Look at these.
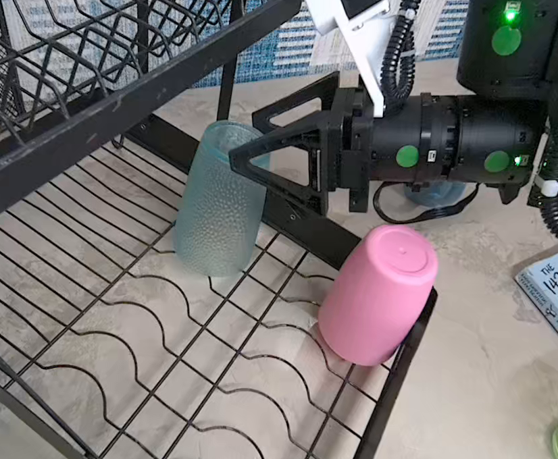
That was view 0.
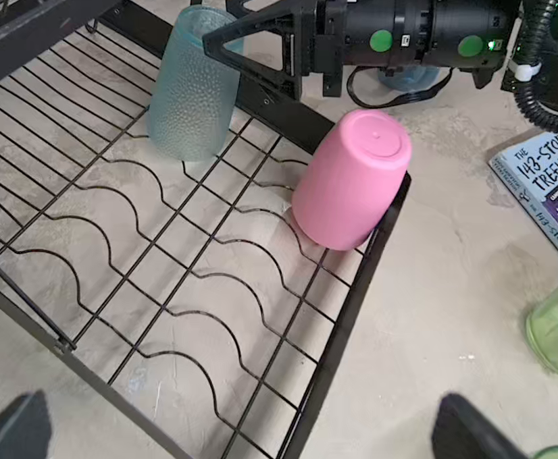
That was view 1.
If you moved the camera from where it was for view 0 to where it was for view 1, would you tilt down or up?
down

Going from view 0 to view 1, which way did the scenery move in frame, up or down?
up

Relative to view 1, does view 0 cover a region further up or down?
up

